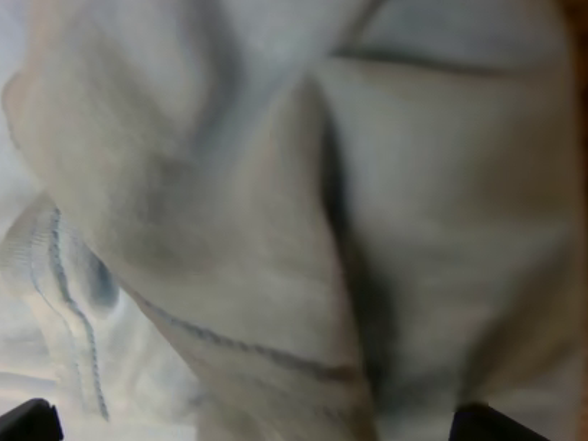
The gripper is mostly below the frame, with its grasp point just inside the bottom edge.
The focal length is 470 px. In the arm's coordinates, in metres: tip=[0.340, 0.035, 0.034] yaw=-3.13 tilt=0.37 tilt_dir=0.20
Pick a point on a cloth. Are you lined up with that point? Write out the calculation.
Cloth: pixel (301, 154)
Where the gripper would land: (308, 312)
Error right in the image ≈ 0.001 m
Error up in the image ≈ 0.050 m
Image right, in the arm's axes = (cos(yaw), sin(yaw)) = (cos(-3.13), sin(-3.13)) = (-1.000, -0.012)
Image up, in the arm's axes = (-sin(yaw), cos(yaw)) = (0.012, -1.000)
Move = error right * image right + error up * image up = 0.001 * (-1.000, -0.012) + 0.050 * (0.012, -1.000) = (0.000, -0.050) m
Target = tip + move = (0.340, 0.035) + (0.000, -0.050) = (0.340, -0.015) m
Distance to move = sqrt(0.000^2 + (-0.050)^2) = 0.050 m
Lined up (within 0.02 m)? 0.050 >= 0.02, so no
